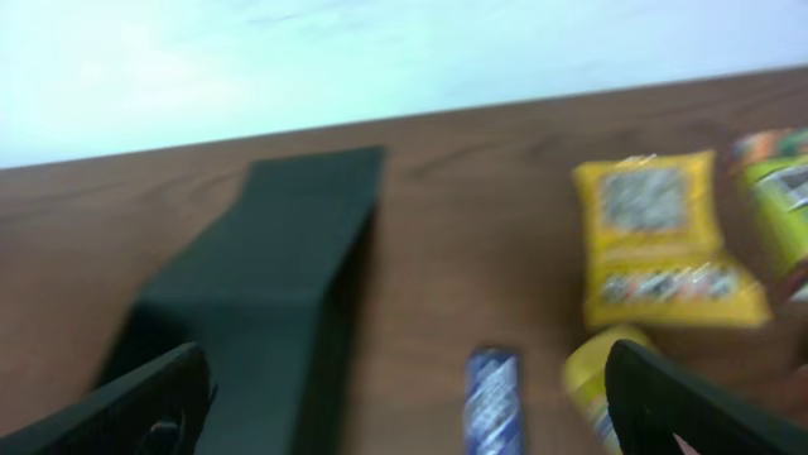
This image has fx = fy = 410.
Prompt: Gripper yanks the small blue packet at (493, 415) sideways, camera view: which way does it go, left or right?
(A) right
(B) left
Response: (B) left

Prompt: If only the left half of the picture were blacked out, would the yellow candy bag at (663, 276) be mostly blacked out too?
(A) yes
(B) no
Response: (B) no

